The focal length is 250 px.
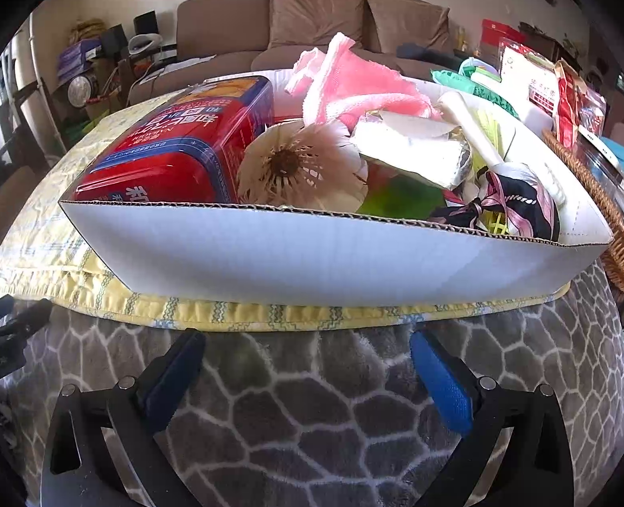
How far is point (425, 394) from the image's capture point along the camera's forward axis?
8.9 centimetres

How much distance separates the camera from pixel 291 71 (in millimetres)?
177

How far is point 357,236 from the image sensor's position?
0.198 ft

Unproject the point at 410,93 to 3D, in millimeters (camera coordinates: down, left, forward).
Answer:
(-101, -62, 122)

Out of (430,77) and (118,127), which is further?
(430,77)

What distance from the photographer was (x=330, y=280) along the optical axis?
3.40 inches

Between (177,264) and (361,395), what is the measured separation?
0.092m

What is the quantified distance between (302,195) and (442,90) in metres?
0.191

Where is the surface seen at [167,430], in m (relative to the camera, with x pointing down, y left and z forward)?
(0.080, 0.065, 0.075)

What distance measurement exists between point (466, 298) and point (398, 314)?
0.037m

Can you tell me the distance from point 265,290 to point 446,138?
0.096m

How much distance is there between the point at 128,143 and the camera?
8.0 cm

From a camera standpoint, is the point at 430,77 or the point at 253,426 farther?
the point at 430,77

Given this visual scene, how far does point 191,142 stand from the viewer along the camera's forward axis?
0.075 m

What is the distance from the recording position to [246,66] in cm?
78.5

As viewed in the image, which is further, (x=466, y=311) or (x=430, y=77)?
(x=430, y=77)

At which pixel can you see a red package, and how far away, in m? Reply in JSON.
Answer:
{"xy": [181, 151], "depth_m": 0.071}

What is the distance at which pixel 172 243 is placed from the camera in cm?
7.0
